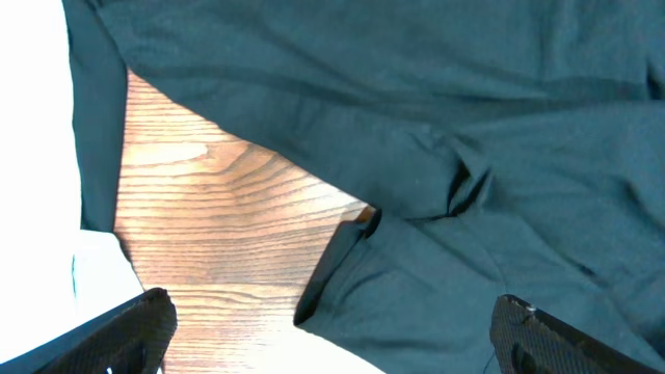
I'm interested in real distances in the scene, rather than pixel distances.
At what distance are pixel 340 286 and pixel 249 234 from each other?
0.295ft

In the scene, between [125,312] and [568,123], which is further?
[568,123]

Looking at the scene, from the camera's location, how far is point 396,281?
0.961 feet

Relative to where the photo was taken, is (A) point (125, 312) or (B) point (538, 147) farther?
(B) point (538, 147)

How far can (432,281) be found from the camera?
0.293 m

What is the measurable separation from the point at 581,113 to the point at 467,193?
0.375ft

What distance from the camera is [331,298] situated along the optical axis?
294 millimetres

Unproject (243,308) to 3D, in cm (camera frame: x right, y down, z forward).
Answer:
(-7.9, 10.6, 29.7)

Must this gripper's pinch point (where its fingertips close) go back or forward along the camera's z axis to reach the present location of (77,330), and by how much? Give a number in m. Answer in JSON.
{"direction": "back", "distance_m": 0.029}

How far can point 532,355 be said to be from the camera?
7.8 cm

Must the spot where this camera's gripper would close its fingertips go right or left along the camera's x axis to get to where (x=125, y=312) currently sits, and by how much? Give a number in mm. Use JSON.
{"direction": "left", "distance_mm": 46}

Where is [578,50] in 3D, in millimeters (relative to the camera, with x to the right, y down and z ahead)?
(199, -112, 272)

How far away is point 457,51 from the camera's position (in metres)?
0.273

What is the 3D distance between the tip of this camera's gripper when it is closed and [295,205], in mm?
195

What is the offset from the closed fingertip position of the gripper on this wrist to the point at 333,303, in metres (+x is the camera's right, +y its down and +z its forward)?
(0.000, 0.068, 0.200)

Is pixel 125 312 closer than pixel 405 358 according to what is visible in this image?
Yes

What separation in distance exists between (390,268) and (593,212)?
0.590 feet

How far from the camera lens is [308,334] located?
11.76 inches

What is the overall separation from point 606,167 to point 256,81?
30.1cm

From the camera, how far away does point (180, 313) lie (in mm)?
298

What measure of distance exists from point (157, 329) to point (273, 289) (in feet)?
0.701

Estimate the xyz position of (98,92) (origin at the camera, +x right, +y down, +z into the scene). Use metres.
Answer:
(-0.185, -0.075, 0.262)

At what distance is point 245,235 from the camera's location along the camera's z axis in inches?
11.41

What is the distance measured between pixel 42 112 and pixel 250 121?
0.517 feet

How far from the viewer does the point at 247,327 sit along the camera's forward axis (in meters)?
0.298
